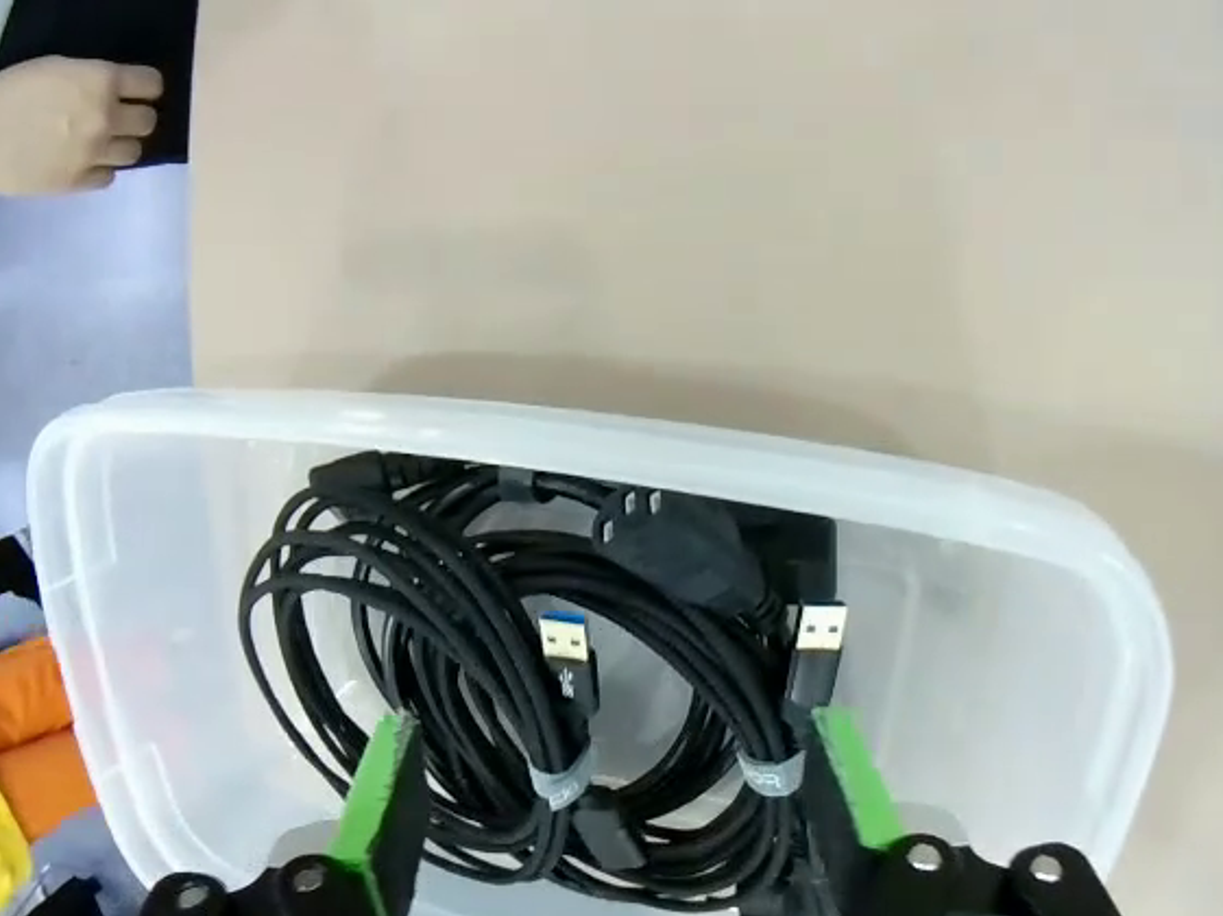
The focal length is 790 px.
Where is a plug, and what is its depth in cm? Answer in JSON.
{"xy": [679, 539], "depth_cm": 18.3}
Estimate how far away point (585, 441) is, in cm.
16.1
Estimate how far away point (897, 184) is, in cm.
22.0
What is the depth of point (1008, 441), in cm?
23.5
